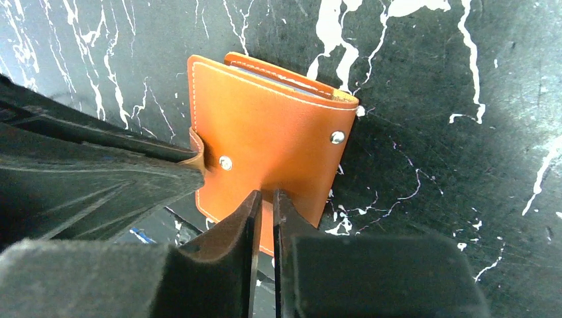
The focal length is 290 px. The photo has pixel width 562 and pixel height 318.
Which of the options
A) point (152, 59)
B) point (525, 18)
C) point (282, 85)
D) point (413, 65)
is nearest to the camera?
point (525, 18)

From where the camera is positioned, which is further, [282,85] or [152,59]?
[152,59]

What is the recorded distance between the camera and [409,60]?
0.344ft

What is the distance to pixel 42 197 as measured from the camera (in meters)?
0.10

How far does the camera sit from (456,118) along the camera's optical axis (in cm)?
10.4

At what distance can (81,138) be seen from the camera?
11.3 cm

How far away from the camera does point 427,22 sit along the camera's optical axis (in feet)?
0.32

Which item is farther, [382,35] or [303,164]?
[303,164]

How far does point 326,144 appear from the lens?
126 millimetres

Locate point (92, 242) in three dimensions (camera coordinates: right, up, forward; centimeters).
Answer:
(-2.2, -1.0, 3.4)

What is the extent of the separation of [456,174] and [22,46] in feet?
1.26

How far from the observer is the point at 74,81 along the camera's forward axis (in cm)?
25.3

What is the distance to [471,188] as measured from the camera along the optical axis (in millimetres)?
112

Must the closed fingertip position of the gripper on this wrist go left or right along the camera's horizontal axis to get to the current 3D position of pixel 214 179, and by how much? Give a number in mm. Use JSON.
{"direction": "left", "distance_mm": 31}

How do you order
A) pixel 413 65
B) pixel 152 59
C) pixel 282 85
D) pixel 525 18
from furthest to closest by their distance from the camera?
1. pixel 152 59
2. pixel 282 85
3. pixel 413 65
4. pixel 525 18

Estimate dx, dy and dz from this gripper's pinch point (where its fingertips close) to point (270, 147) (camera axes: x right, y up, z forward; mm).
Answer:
(2, 25, -12)

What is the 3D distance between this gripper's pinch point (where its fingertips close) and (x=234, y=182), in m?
0.02

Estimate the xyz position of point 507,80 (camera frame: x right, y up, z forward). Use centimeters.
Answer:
(7.3, 2.6, 9.2)

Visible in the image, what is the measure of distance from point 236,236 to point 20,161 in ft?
0.22

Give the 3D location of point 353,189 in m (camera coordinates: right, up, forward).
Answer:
(0.035, -0.013, 0.141)

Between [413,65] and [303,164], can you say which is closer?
[413,65]

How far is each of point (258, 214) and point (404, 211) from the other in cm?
6.8

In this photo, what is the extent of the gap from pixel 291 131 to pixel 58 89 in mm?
274

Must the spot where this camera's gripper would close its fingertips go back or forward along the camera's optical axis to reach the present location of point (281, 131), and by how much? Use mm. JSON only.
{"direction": "back", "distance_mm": 19}

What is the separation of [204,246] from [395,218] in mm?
96

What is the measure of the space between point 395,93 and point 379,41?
0.81 inches

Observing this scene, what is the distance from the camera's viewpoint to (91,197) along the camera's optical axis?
0.11m
